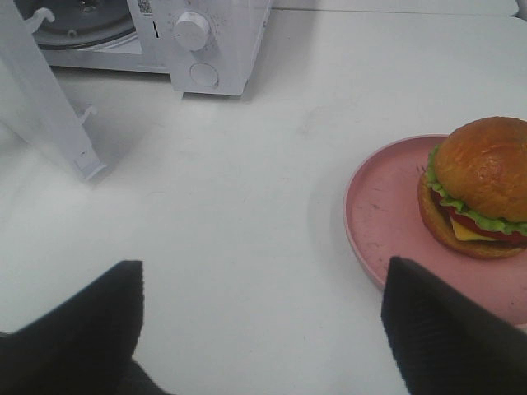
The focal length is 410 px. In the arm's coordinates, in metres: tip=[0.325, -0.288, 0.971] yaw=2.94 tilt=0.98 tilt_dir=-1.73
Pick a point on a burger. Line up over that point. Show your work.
Burger: pixel (480, 188)
Where the gripper would land: below the picture
Gap right in the picture ≈ 0.158 m
Gap up in the picture ≈ 0.132 m
Picture right, in the arm's axes = (cos(yaw), sin(yaw)) = (cos(2.94), sin(2.94)) = (-0.980, 0.200)
Picture up, in the arm's axes = (-sin(yaw), cos(yaw)) = (-0.200, -0.980)
Move = gap right * picture right + gap up * picture up = 0.158 * (-0.980, 0.200) + 0.132 * (-0.200, -0.980) = (-0.181, -0.098) m
Target = tip + move = (0.325, -0.288) + (-0.181, -0.098) = (0.144, -0.386) m
Length of the move = sqrt((-0.181)^2 + (-0.098)^2) = 0.206 m
Lined up already (within 0.02 m)? 0.206 >= 0.02, so no
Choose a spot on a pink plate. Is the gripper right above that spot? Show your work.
Pink plate: pixel (388, 210)
Where the gripper would land: below the picture
Gap right in the picture ≈ 0.116 m
Gap up in the picture ≈ 0.169 m
Picture right, in the arm's axes = (cos(yaw), sin(yaw)) = (cos(2.94), sin(2.94)) = (-0.980, 0.200)
Picture up, in the arm's axes = (-sin(yaw), cos(yaw)) = (-0.200, -0.980)
Move = gap right * picture right + gap up * picture up = 0.116 * (-0.980, 0.200) + 0.169 * (-0.200, -0.980) = (-0.147, -0.142) m
Target = tip + move = (0.325, -0.288) + (-0.147, -0.142) = (0.178, -0.430) m
Length of the move = sqrt((-0.147)^2 + (-0.142)^2) = 0.204 m
Lined up (within 0.02 m)? 0.204 >= 0.02, so no
